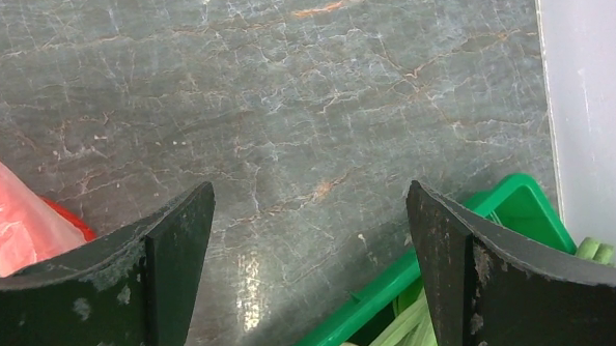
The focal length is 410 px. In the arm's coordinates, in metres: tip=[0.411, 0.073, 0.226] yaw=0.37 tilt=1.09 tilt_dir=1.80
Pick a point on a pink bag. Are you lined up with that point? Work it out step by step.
Pink bag: pixel (27, 232)
Where the gripper would land, going straight down: (248, 208)
Gap right in the image ≈ -0.083 m
Gap up in the image ≈ -0.013 m
Image right, in the arm's axes = (cos(yaw), sin(yaw)) = (cos(0.37), sin(0.37)) = (0.932, 0.362)
Image up, in the arm's axes = (-sin(yaw), cos(yaw)) = (-0.362, 0.932)
Move = gap right × image right + gap up × image up = -0.083 × (0.932, 0.362) + (-0.013) × (-0.362, 0.932) = (-0.073, -0.042) m
Target = tip + move = (0.411, 0.073) + (-0.073, -0.042) = (0.338, 0.031) m
Length of the move = √((-0.073)² + (-0.042)²) = 0.084 m
Lined up (within 0.02 m)? 0.084 ≥ 0.02, so no
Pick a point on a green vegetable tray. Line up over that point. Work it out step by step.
Green vegetable tray: pixel (515, 203)
Where the gripper would land, going straight down: (248, 208)
Gap right in the image ≈ 0.243 m
Gap up in the image ≈ 0.002 m
Image right, in the arm's axes = (cos(yaw), sin(yaw)) = (cos(0.37), sin(0.37)) = (0.932, 0.362)
Image up, in the arm's axes = (-sin(yaw), cos(yaw)) = (-0.362, 0.932)
Move = gap right × image right + gap up × image up = 0.243 × (0.932, 0.362) + 0.002 × (-0.362, 0.932) = (0.226, 0.090) m
Target = tip + move = (0.411, 0.073) + (0.226, 0.090) = (0.637, 0.163) m
Length of the move = √(0.226² + 0.090²) = 0.243 m
Lined up already (within 0.02 m)? 0.243 ≥ 0.02, so no
